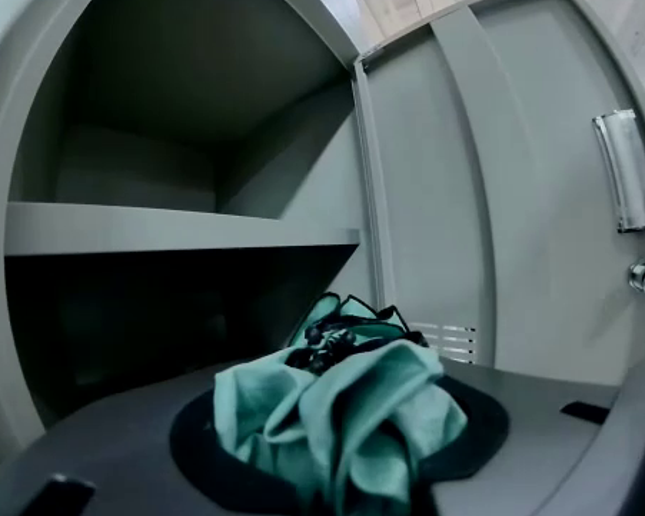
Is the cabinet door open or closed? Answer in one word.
Open
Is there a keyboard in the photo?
No, there is no keyboard in the photo.
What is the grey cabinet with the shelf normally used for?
It is used for storing things.
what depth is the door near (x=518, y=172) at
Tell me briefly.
About 12.1 centimeters from the camera.
